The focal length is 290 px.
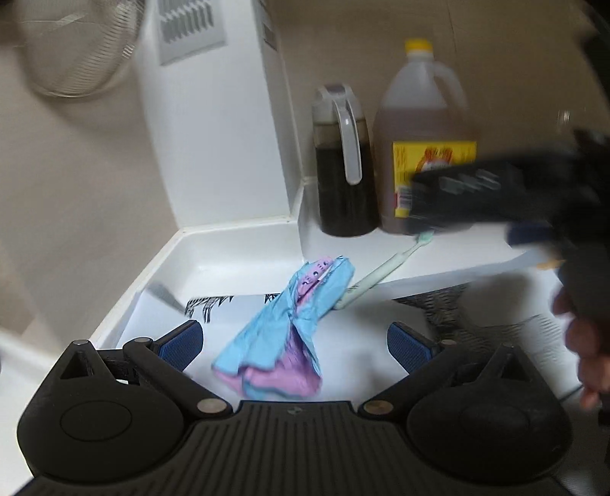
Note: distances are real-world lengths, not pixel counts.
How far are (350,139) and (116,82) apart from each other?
0.891 ft

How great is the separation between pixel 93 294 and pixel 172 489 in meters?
0.229

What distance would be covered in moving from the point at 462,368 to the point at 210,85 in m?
0.329

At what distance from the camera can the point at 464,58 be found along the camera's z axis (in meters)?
0.317

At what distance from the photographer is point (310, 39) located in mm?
334

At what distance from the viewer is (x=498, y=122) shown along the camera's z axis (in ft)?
1.188

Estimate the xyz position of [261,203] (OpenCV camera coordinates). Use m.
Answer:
(-0.047, -0.066, 0.329)

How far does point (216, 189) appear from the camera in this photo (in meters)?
0.324

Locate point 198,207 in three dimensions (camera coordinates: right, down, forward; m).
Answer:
(-0.128, -0.064, 0.336)

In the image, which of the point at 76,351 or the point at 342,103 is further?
the point at 342,103

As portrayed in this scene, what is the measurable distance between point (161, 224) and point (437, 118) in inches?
13.83

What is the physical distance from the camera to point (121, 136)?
0.245 meters

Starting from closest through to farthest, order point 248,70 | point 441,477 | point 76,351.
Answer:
point 441,477, point 76,351, point 248,70

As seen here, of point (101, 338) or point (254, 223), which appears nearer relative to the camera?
point (101, 338)

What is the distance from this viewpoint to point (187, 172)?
316 mm

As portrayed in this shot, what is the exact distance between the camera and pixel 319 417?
0.057 metres

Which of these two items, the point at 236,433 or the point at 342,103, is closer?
the point at 236,433

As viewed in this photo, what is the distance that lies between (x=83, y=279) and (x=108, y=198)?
0.089m

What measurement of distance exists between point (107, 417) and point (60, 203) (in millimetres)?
221

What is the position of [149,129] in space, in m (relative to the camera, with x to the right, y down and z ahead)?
(-0.185, -0.159, 0.287)

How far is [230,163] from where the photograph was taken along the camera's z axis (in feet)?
1.010

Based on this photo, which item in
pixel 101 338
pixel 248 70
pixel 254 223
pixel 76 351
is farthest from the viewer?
pixel 254 223

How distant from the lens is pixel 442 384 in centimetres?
6.8
